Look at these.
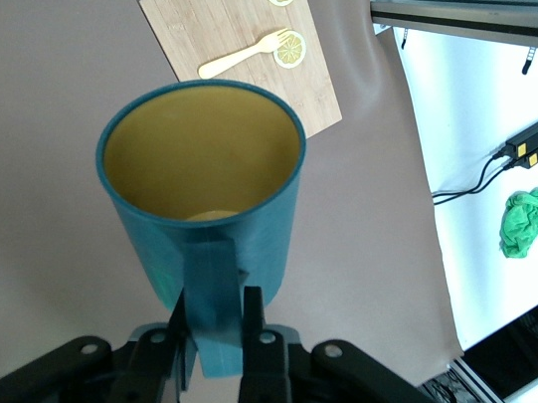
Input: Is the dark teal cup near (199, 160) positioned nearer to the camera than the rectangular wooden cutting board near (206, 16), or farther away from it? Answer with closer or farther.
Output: closer
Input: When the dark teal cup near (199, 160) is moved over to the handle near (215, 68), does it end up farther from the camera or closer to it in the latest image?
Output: farther
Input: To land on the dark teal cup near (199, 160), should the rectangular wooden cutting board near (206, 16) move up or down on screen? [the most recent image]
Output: down
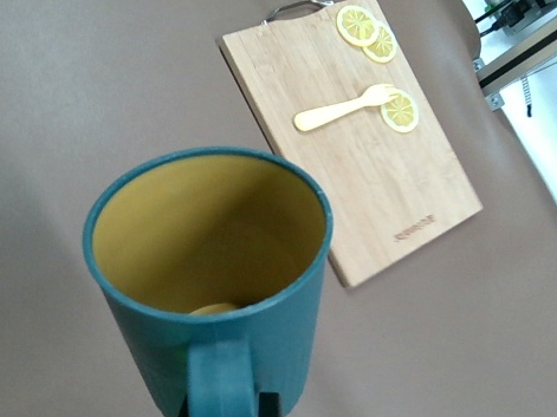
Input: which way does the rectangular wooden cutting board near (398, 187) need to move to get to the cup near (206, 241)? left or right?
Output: left
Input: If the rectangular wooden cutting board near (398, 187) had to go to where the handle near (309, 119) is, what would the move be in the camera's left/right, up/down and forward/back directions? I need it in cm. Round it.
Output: 12 left / 8 up / 4 back
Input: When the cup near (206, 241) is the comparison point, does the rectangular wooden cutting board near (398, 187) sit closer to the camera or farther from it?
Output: farther
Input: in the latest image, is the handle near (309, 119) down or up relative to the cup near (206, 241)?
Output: up
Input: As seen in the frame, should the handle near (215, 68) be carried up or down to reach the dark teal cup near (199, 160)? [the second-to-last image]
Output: down
